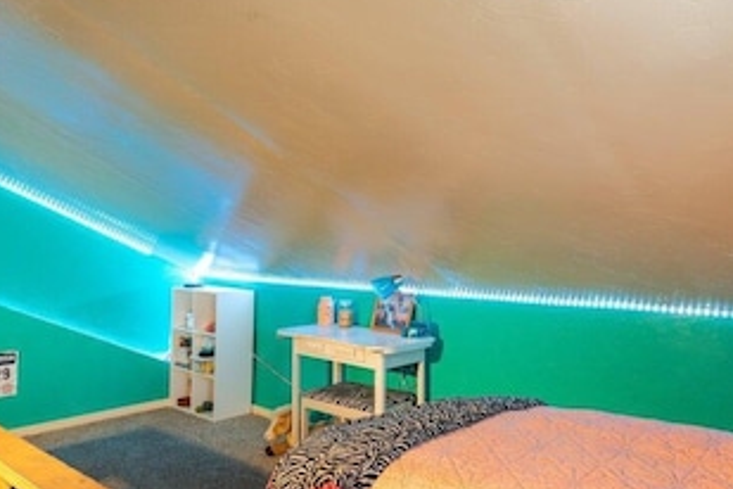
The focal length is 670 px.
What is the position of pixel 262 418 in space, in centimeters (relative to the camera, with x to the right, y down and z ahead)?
(-66, 113, 443)

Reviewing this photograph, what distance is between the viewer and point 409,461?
5.71 ft

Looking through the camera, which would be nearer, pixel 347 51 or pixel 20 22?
pixel 347 51

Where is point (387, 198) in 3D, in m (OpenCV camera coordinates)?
(0.09, -0.18, 2.63)

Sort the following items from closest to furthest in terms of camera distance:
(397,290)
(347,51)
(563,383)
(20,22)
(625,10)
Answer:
(625,10)
(347,51)
(20,22)
(563,383)
(397,290)

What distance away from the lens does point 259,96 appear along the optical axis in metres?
2.15

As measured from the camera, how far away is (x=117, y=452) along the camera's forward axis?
379cm

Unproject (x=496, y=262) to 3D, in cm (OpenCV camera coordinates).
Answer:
(58, 8, 290)

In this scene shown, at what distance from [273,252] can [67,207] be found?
56.4 inches

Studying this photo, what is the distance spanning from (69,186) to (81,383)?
128 cm

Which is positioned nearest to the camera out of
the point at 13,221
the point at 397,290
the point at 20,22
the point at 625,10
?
the point at 625,10

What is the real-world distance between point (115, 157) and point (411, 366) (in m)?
1.82

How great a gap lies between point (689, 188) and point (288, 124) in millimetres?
1282

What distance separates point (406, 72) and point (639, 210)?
2.78 feet

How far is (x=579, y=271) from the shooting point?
8.70 feet

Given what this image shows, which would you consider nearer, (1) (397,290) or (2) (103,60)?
(2) (103,60)

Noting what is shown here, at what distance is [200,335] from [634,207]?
324 cm

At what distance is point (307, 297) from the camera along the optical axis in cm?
427

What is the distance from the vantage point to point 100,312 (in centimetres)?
474

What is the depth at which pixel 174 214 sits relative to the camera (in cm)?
381

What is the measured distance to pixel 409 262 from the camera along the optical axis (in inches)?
132

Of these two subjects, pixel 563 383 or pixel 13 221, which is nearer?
pixel 563 383

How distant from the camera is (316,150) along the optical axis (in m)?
2.41
